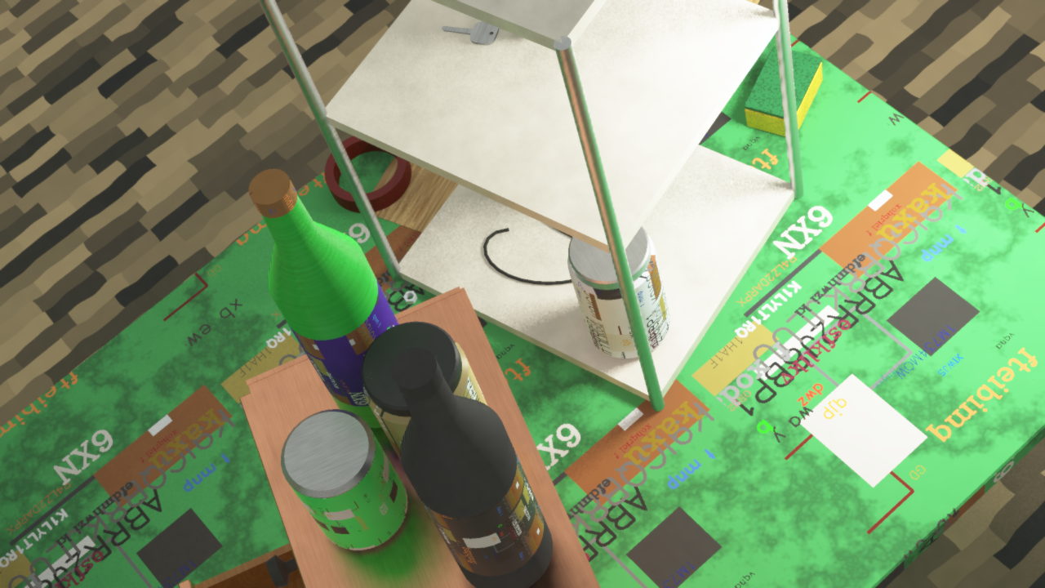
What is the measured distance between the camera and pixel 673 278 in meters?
1.85

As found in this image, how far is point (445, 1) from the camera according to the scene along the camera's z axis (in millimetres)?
1349

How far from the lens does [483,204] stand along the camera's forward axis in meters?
1.95

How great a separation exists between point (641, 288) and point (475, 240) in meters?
0.28

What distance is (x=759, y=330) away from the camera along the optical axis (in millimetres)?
1820

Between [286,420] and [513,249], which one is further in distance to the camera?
[513,249]

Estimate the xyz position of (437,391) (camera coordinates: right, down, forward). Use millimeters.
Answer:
(-55, 63, 1118)

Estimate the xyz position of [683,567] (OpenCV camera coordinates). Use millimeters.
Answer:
(158, 267, 1702)

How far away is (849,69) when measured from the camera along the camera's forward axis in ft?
9.27

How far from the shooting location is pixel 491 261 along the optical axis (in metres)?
1.90

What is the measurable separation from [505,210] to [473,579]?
68.2 centimetres

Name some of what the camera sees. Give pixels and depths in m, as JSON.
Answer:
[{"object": "can", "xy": [344, 479], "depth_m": 1.297}]

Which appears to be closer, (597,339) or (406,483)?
(406,483)

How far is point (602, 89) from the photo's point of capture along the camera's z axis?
1634 mm

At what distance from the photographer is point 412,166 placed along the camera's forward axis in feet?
6.61

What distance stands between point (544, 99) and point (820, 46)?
4.344 feet

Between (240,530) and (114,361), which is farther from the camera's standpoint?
(114,361)

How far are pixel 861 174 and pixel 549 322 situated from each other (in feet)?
1.24
